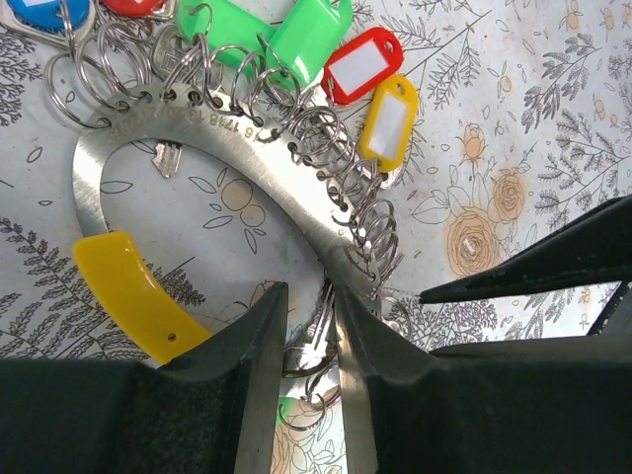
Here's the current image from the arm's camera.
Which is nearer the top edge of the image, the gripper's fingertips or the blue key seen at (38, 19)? The blue key seen at (38, 19).
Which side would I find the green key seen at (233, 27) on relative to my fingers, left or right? left
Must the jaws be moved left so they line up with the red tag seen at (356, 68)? No.
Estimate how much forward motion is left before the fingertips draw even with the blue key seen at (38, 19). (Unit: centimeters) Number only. 4.4
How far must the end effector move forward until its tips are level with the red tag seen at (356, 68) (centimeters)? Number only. 8.2
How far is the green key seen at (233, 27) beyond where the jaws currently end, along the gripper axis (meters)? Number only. 0.066
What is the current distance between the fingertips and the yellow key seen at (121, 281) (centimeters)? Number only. 6.5
